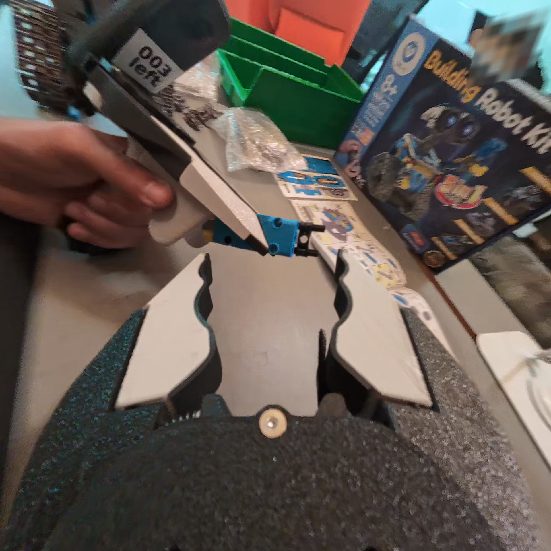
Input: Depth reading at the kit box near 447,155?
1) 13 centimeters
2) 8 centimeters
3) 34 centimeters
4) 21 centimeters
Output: 3) 34 centimeters
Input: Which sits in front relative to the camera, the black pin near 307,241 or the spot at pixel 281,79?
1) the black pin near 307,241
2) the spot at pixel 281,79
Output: 1) the black pin near 307,241
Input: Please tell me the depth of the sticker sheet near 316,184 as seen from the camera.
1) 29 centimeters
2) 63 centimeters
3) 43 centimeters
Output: 3) 43 centimeters
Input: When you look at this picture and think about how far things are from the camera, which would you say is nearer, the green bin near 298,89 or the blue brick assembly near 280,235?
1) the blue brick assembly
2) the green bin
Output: 1) the blue brick assembly
